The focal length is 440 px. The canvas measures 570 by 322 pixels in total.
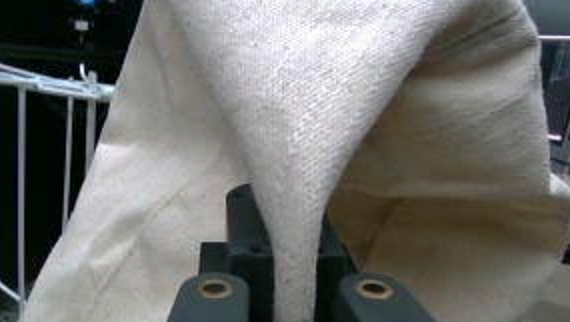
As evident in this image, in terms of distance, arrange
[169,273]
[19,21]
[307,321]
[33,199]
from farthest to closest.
[33,199]
[19,21]
[169,273]
[307,321]

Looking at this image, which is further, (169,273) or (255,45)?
(169,273)

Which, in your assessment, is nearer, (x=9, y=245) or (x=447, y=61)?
(x=447, y=61)

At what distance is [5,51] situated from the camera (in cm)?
120.4

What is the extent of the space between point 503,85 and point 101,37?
1.652 m

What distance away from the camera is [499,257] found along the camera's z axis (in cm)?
15.0

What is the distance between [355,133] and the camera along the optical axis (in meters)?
0.083

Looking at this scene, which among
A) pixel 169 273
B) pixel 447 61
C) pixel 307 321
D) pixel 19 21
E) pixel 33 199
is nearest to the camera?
pixel 307 321

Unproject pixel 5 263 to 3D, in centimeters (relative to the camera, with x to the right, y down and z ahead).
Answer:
(-101.3, 36.7, 143.4)

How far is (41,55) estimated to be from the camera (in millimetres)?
1301

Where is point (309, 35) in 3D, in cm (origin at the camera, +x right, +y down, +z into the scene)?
(0.4, -2.5, 9.0)

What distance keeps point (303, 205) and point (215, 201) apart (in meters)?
0.076

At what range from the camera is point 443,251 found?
0.517 ft

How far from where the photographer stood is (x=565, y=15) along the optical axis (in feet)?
6.035

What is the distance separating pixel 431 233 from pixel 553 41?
1711 millimetres

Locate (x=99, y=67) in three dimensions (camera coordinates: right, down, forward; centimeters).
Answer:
(-66.7, -33.8, 150.9)

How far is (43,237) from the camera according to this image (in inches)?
59.60

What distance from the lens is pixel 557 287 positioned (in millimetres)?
1296

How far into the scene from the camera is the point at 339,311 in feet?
0.237

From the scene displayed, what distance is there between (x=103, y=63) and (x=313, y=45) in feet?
5.281

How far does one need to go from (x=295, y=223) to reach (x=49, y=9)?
155.0 centimetres

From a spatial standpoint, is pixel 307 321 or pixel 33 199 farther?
pixel 33 199

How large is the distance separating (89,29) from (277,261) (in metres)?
1.628
